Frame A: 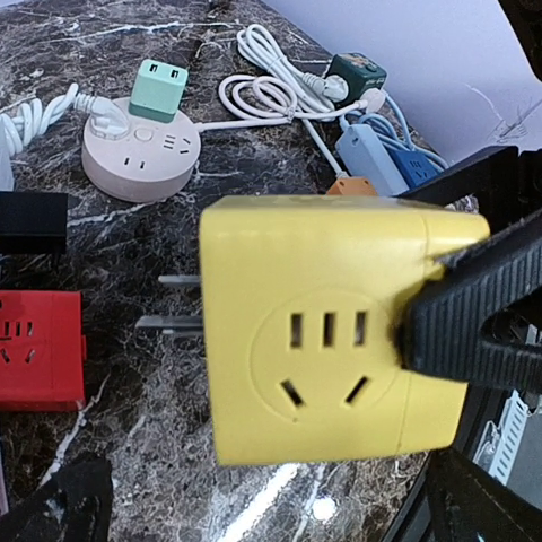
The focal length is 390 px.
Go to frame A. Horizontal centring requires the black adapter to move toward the right.
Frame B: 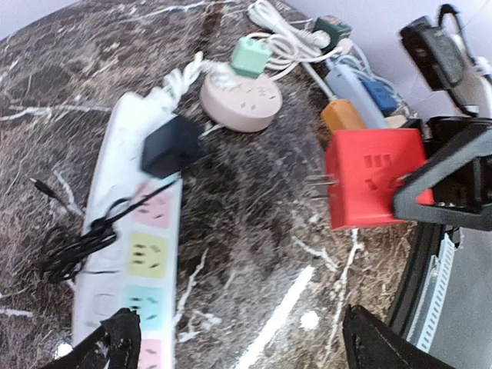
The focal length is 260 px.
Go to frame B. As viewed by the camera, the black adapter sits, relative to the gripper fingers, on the left.
